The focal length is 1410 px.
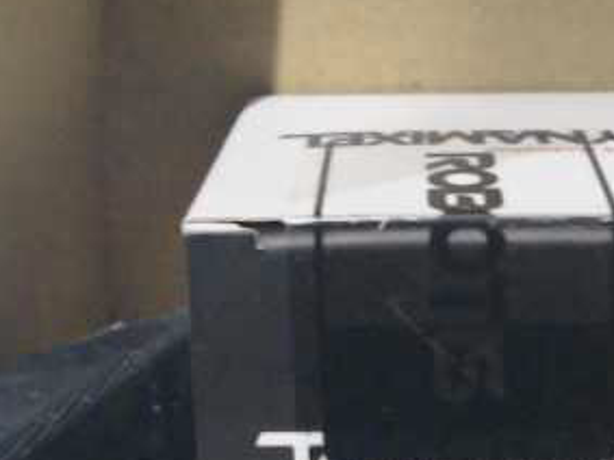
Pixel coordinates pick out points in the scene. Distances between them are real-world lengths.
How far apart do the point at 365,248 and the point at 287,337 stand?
12 millimetres

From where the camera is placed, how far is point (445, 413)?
14.1 cm

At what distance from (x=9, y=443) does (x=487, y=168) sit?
0.06 m

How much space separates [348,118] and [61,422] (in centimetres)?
6.8

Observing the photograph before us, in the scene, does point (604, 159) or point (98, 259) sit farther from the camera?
point (98, 259)

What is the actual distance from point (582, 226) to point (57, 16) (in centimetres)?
6.4

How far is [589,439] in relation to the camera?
141 mm

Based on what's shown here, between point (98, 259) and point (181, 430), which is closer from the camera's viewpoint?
point (181, 430)

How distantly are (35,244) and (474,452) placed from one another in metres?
0.05

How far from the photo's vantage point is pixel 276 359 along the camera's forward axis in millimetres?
141

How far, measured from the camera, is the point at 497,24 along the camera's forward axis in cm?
18.1

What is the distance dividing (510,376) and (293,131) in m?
0.04

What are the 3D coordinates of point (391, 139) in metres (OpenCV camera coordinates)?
(0.010, -0.010, 0.163)

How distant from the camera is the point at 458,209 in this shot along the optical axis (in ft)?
0.45

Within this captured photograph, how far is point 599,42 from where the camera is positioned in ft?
0.59

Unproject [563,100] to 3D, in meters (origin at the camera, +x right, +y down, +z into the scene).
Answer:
(0.032, -0.016, 0.177)

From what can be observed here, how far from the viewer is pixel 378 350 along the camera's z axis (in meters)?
0.14

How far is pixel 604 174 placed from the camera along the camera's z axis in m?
0.15

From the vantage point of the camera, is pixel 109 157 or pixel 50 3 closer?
pixel 50 3

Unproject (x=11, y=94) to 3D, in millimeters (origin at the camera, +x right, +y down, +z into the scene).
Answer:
(-29, -13, 144)

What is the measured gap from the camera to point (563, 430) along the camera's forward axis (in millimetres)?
140
